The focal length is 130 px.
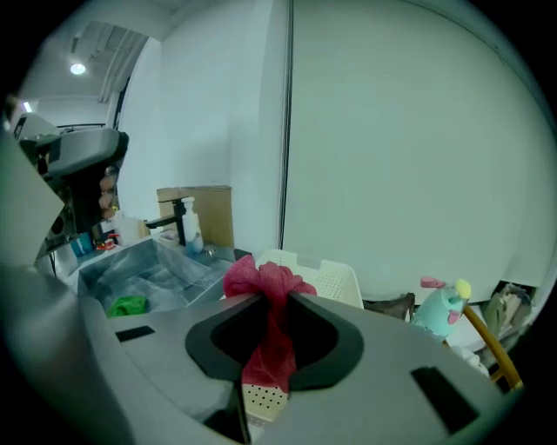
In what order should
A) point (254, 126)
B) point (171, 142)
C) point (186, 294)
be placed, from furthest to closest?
point (171, 142), point (254, 126), point (186, 294)

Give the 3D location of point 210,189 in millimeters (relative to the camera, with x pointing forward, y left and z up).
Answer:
(424, 244, 130)

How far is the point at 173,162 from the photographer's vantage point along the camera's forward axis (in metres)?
0.515

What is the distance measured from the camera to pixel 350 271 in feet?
1.044

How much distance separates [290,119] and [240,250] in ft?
1.822

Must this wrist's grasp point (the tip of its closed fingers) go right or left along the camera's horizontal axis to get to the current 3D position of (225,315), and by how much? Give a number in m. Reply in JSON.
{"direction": "left", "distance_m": 0.023}

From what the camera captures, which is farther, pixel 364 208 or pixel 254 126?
pixel 364 208

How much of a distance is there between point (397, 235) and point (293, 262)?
0.478 meters

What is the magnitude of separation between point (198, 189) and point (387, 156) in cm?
74.6

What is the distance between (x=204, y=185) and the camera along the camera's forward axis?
1.540 ft

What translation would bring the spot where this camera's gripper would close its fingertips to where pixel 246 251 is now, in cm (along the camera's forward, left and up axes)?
(30.4, 9.7, -3.1)

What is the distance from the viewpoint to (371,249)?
0.507 metres

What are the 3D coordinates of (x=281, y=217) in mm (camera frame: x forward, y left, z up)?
(586, -11, 35)

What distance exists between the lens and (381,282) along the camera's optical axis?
1.720 ft

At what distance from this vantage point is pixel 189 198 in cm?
33.2

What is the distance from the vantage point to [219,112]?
373mm

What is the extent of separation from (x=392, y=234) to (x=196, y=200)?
824 millimetres

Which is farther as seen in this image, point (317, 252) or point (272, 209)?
point (317, 252)

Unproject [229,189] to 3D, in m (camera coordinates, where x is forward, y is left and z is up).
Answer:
(0.393, 0.158, 0.116)

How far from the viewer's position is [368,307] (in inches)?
19.05

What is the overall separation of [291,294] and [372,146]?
0.588 meters

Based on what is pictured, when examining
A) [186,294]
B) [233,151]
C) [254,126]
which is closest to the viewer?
[186,294]

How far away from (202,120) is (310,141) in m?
0.452

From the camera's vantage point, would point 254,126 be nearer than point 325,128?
Yes

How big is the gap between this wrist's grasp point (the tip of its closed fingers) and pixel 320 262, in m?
0.283

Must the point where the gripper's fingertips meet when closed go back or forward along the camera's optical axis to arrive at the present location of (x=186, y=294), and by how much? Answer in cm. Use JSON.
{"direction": "forward", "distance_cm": 11.3}

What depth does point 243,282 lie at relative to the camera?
0.104 metres
